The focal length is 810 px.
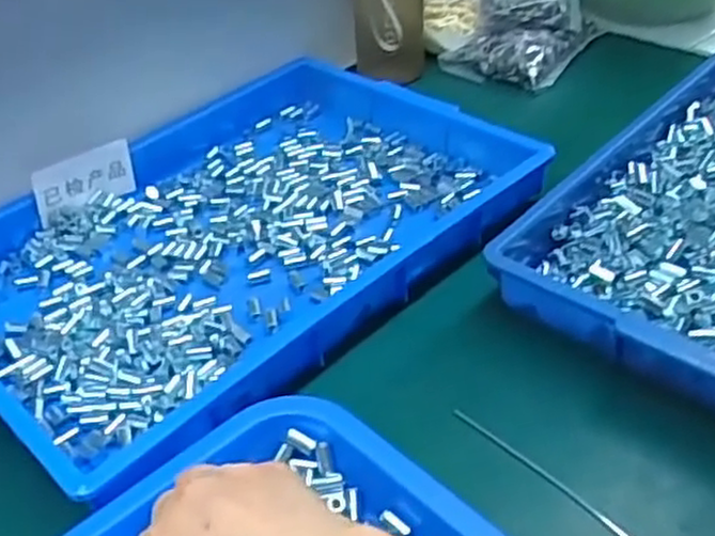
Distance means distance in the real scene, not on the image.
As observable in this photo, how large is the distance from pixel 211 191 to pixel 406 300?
21.0cm

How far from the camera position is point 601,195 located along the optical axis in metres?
0.598

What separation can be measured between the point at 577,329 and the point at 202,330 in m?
0.245

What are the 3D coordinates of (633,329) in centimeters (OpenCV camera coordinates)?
(16.5, 3.7, 49.2)

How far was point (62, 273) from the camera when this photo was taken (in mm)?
611

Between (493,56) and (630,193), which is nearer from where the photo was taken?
(630,193)

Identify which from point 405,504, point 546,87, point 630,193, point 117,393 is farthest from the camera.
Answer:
point 546,87

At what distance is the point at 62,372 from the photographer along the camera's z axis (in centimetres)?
52.2

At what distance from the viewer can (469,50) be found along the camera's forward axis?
815 millimetres

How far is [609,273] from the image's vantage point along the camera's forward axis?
53.3 centimetres

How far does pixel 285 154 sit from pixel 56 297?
0.769 feet

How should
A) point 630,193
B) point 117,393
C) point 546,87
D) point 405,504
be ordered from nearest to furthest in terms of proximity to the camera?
point 405,504
point 117,393
point 630,193
point 546,87

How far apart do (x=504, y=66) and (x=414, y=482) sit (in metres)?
0.497

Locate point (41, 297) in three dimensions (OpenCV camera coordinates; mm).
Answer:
(-235, 22, 594)

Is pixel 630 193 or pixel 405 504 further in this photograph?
pixel 630 193

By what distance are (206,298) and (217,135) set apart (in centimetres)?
21.7

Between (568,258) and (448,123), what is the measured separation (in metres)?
0.185

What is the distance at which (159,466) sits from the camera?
0.442 m

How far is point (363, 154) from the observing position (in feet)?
2.293

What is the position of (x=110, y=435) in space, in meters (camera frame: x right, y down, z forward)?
(-0.148, 0.100, 0.481)

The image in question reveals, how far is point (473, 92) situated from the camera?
80.8cm

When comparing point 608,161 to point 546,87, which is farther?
point 546,87

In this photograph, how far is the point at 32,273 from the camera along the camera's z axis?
0.613 m
